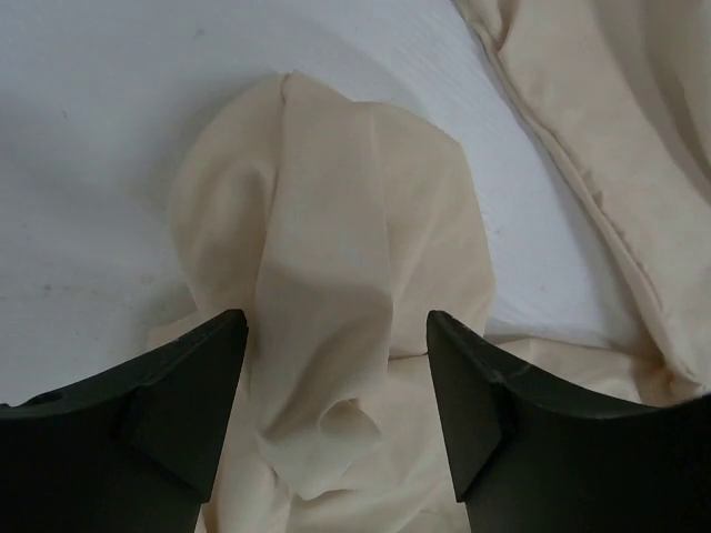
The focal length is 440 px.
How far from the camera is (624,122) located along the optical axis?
0.268m

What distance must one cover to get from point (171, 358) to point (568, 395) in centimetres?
8.3

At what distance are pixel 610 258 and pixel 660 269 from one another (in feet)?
0.177

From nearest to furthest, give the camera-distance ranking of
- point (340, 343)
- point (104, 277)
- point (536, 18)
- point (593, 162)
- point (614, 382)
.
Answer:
point (340, 343), point (104, 277), point (536, 18), point (593, 162), point (614, 382)

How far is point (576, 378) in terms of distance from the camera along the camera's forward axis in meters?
0.292

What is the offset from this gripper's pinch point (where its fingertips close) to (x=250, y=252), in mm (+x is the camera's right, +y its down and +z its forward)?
(-35, -24, 16)

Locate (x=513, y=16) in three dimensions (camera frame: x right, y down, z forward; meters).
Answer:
(0.080, -0.133, 0.223)

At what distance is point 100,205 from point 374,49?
0.464 feet

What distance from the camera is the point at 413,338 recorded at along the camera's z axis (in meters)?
0.235

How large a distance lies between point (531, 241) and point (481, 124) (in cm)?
7.9

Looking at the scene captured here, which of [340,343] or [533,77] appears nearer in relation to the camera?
[340,343]

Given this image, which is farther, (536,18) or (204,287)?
(536,18)

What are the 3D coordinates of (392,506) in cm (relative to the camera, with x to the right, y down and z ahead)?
(2.0, 14.0, 25.8)

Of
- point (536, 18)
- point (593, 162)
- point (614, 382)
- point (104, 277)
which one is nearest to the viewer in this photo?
point (104, 277)

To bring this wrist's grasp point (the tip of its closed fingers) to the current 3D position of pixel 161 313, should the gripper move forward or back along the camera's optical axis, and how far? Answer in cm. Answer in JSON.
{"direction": "forward", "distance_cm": 5.0}

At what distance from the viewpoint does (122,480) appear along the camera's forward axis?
7.0cm

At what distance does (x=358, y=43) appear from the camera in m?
0.200

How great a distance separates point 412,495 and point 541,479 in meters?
0.221

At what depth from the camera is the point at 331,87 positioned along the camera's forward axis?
0.661ft

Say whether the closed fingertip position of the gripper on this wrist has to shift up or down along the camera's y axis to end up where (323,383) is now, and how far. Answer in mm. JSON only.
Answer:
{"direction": "down", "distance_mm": 23}

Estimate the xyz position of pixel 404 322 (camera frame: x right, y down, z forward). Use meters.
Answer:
(0.025, 0.026, 0.230)

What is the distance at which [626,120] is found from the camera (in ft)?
0.878

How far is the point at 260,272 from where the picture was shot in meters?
0.150

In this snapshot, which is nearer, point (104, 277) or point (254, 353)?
point (254, 353)

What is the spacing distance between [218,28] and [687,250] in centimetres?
34.3

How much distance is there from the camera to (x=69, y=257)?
0.595ft

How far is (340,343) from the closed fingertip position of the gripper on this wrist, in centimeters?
0.9
